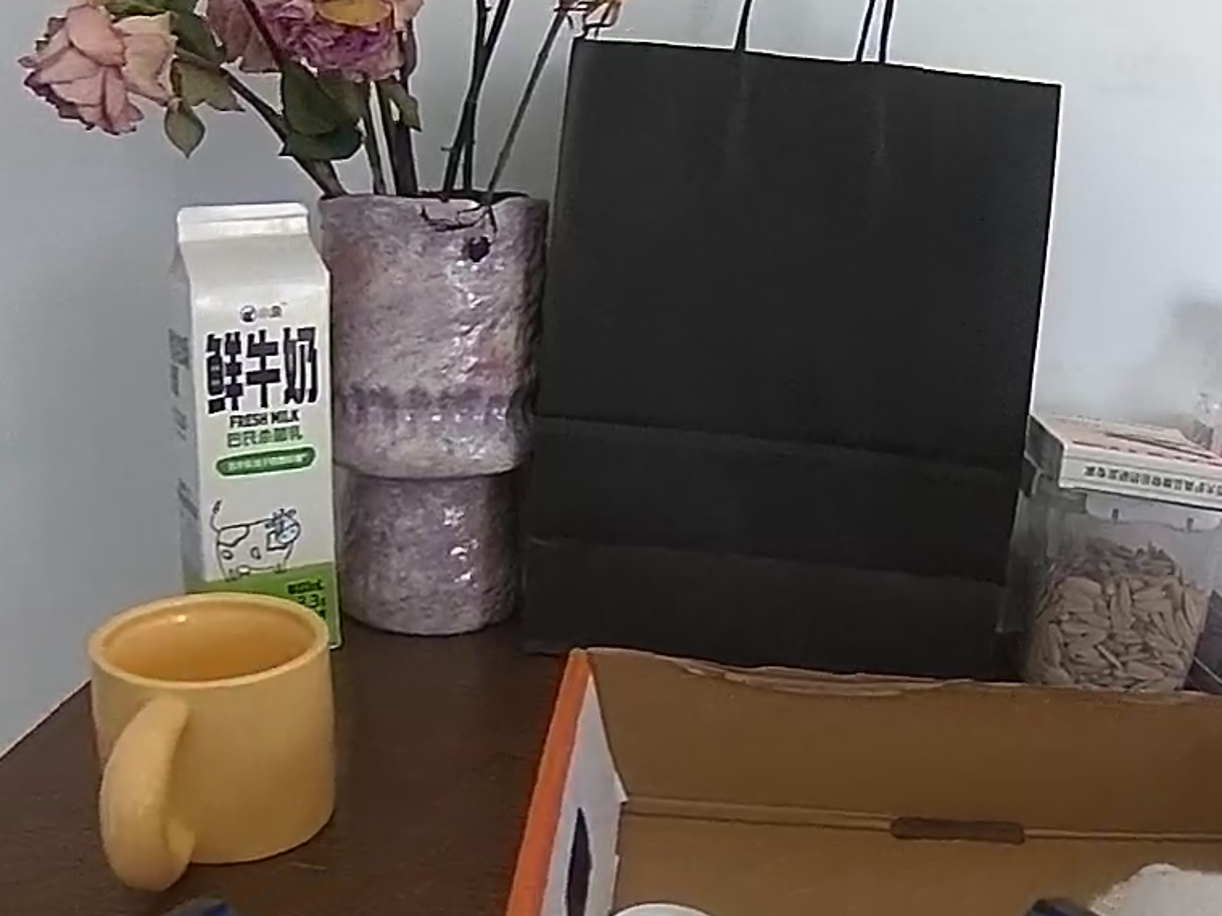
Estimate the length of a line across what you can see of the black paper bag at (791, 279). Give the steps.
Real size: about 24.6 cm
Edges: (550, 256), (1039, 304)
Apparent size = sqrt((1039 - 550)^2 + (304 - 256)^2) = 491 px
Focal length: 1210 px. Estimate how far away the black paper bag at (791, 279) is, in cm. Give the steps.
Depth = focal length * real size / apparent size = 1210 * 24.6 / 491 = 60.6 cm
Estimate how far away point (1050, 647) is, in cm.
61.6
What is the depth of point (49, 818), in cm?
44.3
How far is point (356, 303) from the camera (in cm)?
58.6
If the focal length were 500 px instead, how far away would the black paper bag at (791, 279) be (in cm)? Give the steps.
Depth = focal length * real size / apparent size = 500 * 24.6 / 491 = 25.1 cm
